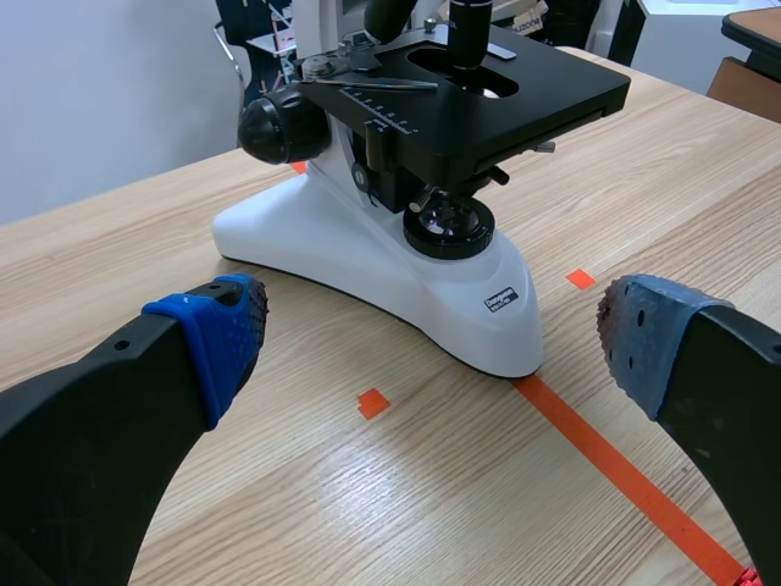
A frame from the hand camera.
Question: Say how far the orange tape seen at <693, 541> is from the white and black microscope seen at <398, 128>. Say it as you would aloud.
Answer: Eleven inches.

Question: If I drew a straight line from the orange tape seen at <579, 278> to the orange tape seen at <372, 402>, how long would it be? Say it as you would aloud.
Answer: Eight inches.

